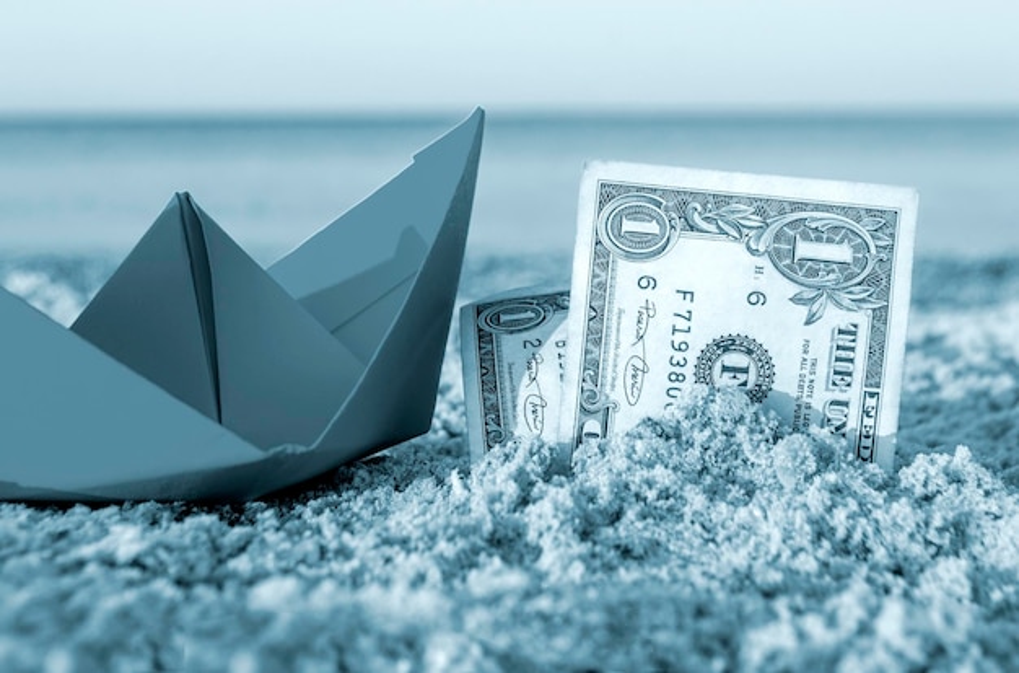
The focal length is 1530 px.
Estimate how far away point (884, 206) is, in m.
0.30
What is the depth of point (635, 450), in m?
0.29
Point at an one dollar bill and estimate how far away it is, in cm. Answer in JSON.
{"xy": [739, 300], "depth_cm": 30.2}
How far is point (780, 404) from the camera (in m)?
0.30
